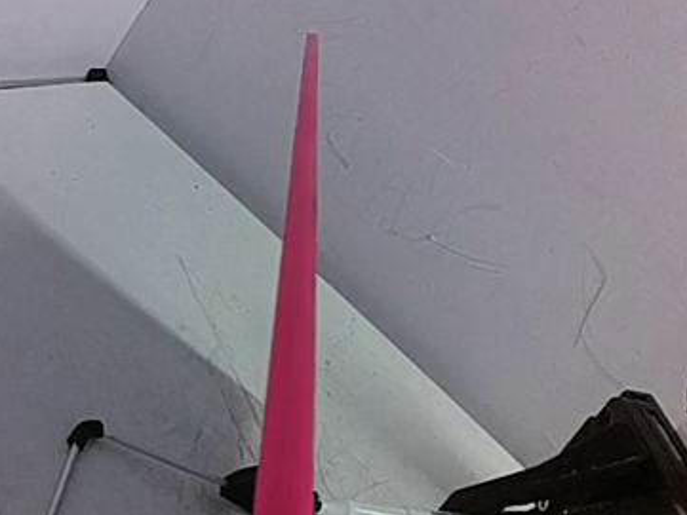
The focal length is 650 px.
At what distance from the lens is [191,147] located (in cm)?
76.3

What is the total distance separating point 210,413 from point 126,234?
0.609 ft

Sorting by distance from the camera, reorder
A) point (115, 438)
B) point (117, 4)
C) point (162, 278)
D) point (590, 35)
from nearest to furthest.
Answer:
point (115, 438) → point (162, 278) → point (590, 35) → point (117, 4)

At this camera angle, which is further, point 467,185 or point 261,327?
point 467,185

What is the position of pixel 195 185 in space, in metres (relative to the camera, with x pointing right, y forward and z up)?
(-0.161, 0.689, 0.079)

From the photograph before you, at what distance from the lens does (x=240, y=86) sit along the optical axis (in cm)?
73.0

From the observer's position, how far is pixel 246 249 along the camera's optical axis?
0.662m

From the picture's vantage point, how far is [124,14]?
71.3cm

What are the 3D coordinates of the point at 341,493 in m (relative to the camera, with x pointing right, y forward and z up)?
(0.001, 0.477, -0.181)

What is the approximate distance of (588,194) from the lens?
0.657m

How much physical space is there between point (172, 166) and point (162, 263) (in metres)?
0.183

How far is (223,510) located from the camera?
387mm

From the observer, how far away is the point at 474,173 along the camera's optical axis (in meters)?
0.684

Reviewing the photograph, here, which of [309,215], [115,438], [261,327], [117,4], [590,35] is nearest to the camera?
[309,215]

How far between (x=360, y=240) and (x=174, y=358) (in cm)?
31.9

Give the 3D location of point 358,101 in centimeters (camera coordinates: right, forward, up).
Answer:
(1.8, 70.0, 17.1)

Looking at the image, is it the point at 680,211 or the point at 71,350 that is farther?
the point at 680,211

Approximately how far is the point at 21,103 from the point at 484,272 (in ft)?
1.703

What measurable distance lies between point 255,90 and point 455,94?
0.228 meters

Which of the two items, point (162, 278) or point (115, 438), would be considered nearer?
point (115, 438)

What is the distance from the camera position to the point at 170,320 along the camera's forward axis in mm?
494

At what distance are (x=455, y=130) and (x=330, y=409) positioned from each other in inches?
12.79

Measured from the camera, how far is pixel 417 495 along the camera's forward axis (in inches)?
21.23
